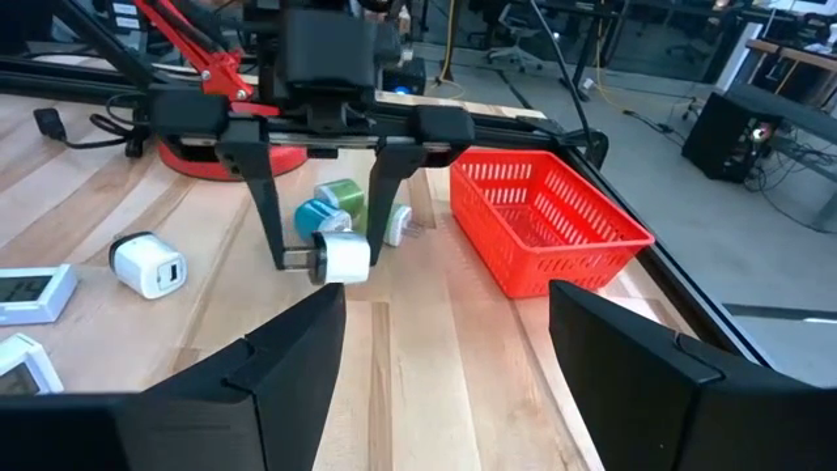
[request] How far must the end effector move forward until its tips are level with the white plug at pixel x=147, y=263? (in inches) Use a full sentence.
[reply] The forward offset of the white plug at pixel x=147, y=263 from the gripper's fingertips along the gripper's pointing direction is 5.3 inches.
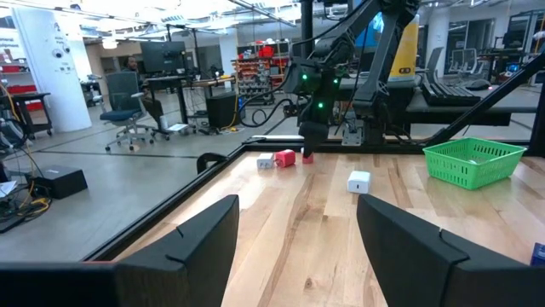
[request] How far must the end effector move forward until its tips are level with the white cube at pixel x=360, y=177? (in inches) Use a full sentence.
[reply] The forward offset of the white cube at pixel x=360, y=177 from the gripper's fingertips along the gripper's pointing direction is 15.0 inches.
